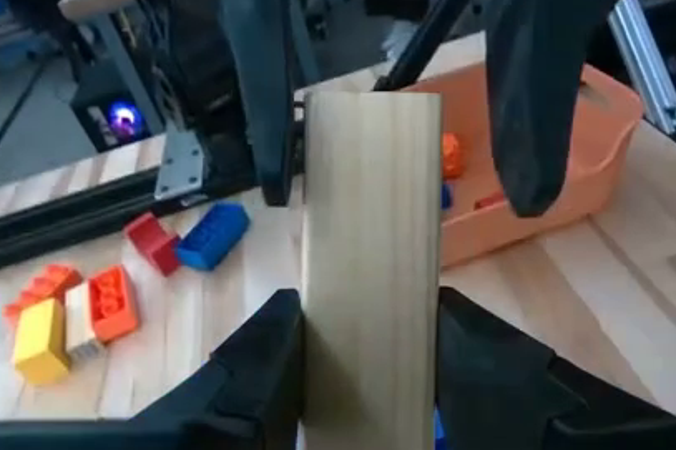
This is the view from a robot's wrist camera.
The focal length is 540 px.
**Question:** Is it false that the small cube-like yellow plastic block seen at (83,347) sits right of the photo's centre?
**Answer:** yes

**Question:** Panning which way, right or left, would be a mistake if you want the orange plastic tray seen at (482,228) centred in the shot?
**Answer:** left

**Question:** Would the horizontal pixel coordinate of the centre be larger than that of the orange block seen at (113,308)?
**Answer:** yes

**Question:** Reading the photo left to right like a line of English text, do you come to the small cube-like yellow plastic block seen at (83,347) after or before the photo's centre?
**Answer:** before

